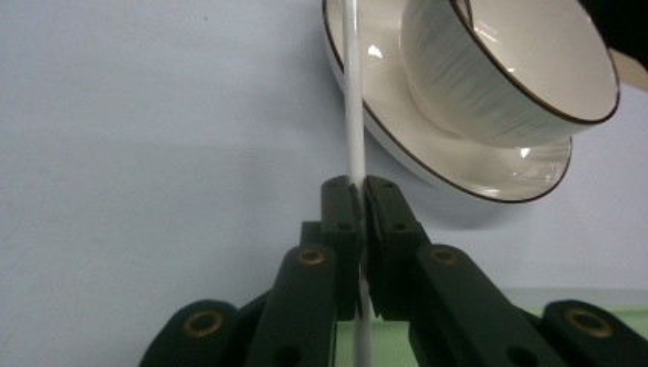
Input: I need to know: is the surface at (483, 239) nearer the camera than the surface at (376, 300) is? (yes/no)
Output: no
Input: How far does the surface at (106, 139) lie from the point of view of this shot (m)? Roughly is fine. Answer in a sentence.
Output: That's 0.13 m.
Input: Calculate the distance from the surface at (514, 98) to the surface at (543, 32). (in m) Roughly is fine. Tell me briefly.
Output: Somewhere around 0.09 m.
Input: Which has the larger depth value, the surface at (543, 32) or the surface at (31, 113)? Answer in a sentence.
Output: The surface at (543, 32) is further away.
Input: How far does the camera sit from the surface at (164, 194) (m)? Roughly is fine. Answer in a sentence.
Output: It's roughly 0.13 m from the lens.
